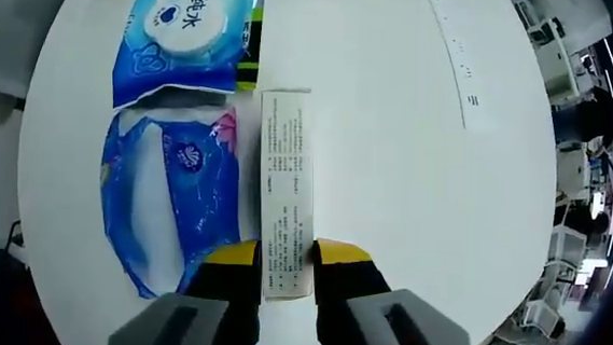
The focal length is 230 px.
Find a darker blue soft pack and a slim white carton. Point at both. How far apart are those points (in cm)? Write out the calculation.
Darker blue soft pack: at (167, 210), depth ≈ 10.6 cm
Slim white carton: at (287, 178), depth ≈ 11.8 cm
Offset across the image ≈ 6.7 cm
Depth offset = 11.8 − 10.6 = 1.2 cm
Straight-line distance = √(offset across the image² + depth offset²) = √(6.7² + 1.2²) = 6.8 cm
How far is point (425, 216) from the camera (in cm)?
19.0
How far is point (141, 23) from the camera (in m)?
0.142
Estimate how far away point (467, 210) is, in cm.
20.0
